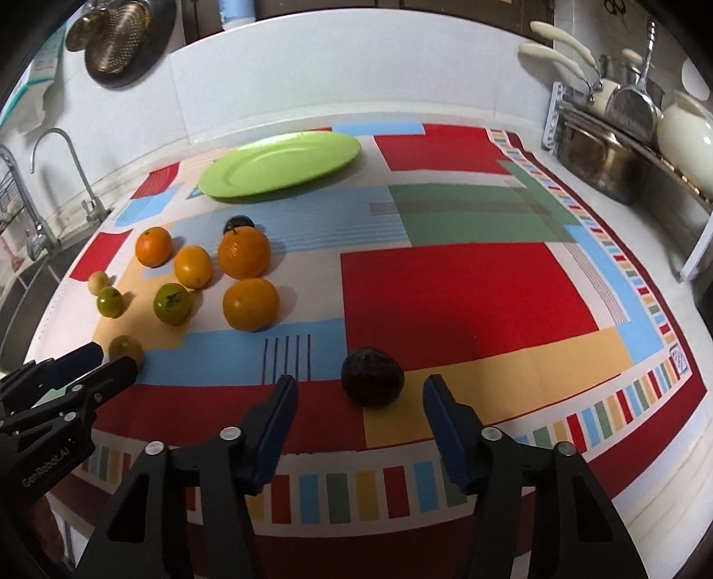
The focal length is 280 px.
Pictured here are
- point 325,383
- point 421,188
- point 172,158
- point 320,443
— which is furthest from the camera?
point 172,158

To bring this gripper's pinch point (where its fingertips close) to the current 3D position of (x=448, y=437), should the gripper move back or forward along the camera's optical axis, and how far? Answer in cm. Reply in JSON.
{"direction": "back", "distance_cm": 5.0}

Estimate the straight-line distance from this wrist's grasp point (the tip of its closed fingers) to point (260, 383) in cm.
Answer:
5.7

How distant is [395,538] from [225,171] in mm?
419

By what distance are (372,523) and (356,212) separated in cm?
23.3

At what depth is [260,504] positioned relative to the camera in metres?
0.10

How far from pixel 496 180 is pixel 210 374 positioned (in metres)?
0.36

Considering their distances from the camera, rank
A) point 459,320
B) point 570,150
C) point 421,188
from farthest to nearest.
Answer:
point 570,150 > point 421,188 > point 459,320

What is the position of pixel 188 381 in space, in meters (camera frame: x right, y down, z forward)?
(-0.105, 0.046, 0.139)

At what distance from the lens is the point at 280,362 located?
147 mm

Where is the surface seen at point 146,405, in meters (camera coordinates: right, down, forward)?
(-0.136, 0.063, 0.127)

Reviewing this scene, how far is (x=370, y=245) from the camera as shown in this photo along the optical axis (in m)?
0.21

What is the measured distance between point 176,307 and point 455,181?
30.0 centimetres

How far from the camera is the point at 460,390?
0.434 feet

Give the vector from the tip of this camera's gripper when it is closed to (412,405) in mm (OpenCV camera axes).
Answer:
(25, 13, 0)

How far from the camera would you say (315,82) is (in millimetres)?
338

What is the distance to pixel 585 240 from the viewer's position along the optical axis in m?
0.21

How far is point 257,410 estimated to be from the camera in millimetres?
85

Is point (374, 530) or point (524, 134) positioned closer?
point (374, 530)

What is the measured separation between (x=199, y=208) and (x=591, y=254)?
43.6 cm

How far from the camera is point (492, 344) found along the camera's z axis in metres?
0.15

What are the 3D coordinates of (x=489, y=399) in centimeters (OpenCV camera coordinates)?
(6.8, 4.9, 12.7)

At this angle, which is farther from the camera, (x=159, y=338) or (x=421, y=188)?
(x=421, y=188)

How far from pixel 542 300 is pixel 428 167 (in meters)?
0.22

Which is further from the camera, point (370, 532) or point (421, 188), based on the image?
point (421, 188)

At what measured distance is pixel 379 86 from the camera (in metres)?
0.35

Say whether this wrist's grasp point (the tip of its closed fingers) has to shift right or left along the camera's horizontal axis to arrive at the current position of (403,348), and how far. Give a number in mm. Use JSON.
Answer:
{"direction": "right", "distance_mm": 23}
